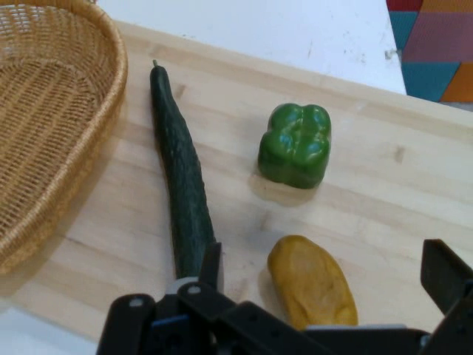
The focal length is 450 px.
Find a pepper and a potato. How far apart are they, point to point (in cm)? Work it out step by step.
Pepper: pixel (295, 144), depth ≈ 37.9 cm
Potato: pixel (311, 282), depth ≈ 34.4 cm
Difference in the image plane ≈ 10.9 cm
Depth difference = 37.9 - 34.4 = 3.5 cm
Total distance = sqrt(difference in the image plane^2 + depth difference^2) = sqrt(10.9^2 + 3.5^2) = 11.4 cm
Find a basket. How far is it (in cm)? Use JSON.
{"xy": [45, 125], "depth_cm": 47.9}
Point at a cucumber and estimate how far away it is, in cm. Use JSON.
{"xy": [182, 177], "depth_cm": 41.0}
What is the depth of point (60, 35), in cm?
51.9
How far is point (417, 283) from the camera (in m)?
0.390
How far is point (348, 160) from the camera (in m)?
0.456
